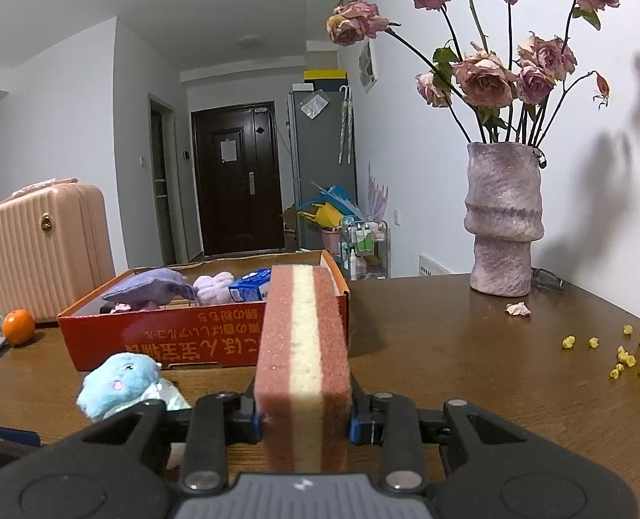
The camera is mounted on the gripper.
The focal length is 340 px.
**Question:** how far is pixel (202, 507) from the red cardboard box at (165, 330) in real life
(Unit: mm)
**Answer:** 307

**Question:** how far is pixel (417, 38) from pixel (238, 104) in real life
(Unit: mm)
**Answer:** 3788

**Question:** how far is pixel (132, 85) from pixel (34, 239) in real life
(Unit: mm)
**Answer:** 3020

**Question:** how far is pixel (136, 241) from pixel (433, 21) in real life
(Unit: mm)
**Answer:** 2841

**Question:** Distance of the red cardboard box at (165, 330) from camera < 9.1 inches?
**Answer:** No

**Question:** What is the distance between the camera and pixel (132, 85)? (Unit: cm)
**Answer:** 260

